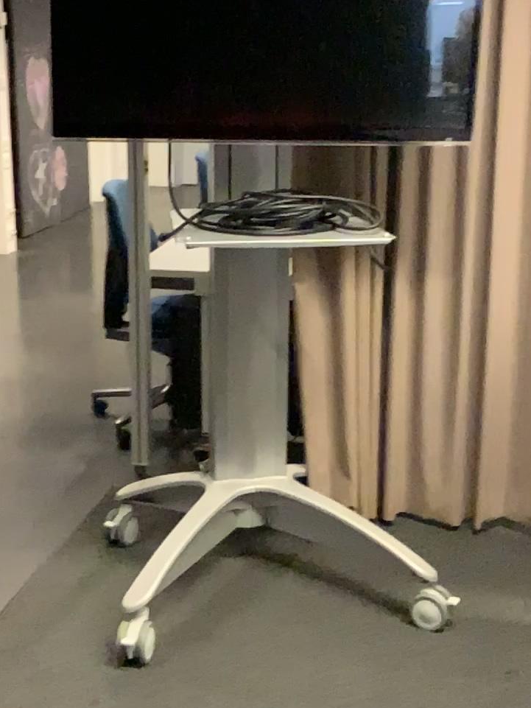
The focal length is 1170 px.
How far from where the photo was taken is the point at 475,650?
2938 millimetres

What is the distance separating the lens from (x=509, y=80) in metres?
3.24

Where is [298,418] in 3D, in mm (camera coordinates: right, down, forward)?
(101, 192, 3541)

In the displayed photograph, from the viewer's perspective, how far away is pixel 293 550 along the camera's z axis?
3.41 m

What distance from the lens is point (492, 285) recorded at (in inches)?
134

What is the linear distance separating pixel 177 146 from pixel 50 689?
1.42 metres

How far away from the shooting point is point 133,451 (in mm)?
3579

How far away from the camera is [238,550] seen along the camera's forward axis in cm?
348

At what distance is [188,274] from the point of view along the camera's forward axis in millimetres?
3181

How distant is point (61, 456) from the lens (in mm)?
4219

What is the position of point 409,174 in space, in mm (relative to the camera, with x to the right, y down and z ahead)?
(409, -509, 3318)

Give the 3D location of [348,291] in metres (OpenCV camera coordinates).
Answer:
(0.24, -0.19, 3.44)

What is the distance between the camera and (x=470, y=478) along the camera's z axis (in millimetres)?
3588
